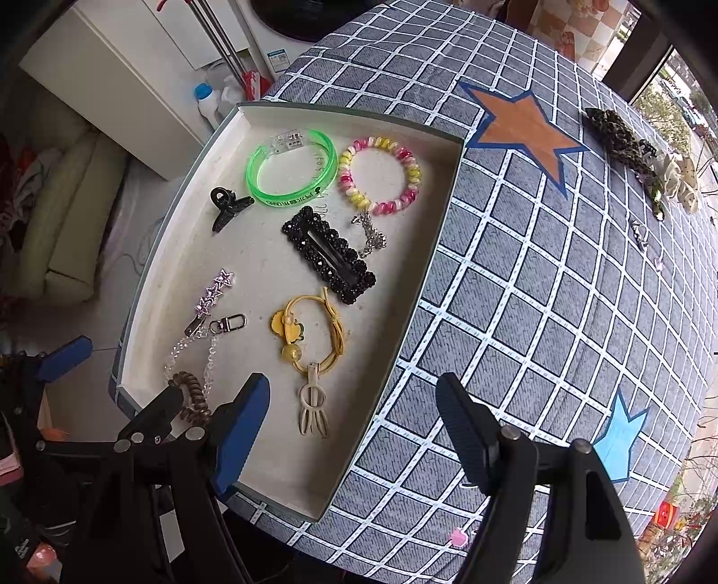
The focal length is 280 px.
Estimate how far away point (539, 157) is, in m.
0.18
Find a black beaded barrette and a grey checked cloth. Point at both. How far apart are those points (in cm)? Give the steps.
Black beaded barrette: at (337, 264), depth ~ 17.8 cm
Grey checked cloth: at (542, 303), depth ~ 16.6 cm
Difference across the image ~ 15.0 cm
Depth difference = 17.8 - 16.6 = 1.2 cm
Distance = sqrt(difference across the image**2 + depth difference**2) = sqrt(15.0**2 + 1.2**2) = 15.0 cm
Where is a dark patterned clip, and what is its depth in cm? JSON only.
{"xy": [225, 199], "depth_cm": 18.9}
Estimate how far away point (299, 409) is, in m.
0.17
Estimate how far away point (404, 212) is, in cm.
18.1
